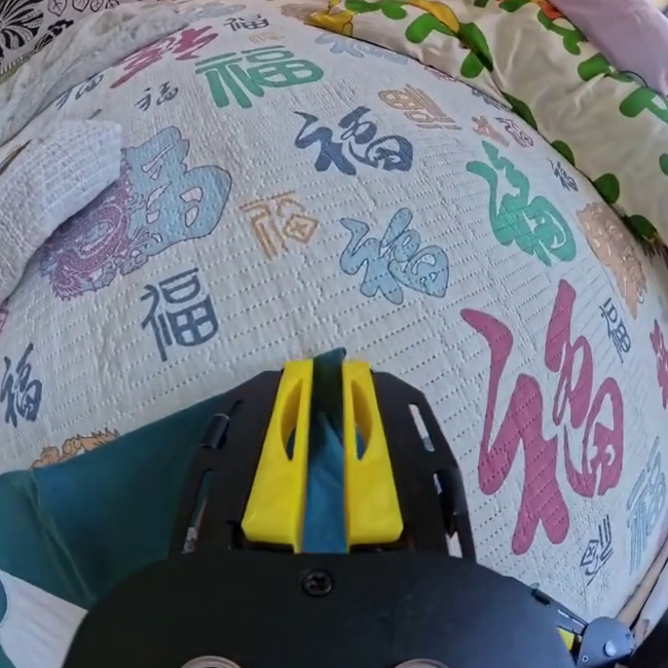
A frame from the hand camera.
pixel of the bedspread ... (404, 264)
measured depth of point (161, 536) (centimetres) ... 15.6
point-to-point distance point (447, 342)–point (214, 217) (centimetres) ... 23.2
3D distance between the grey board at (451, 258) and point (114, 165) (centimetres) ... no grey board in this image
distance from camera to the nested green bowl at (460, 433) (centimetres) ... not found
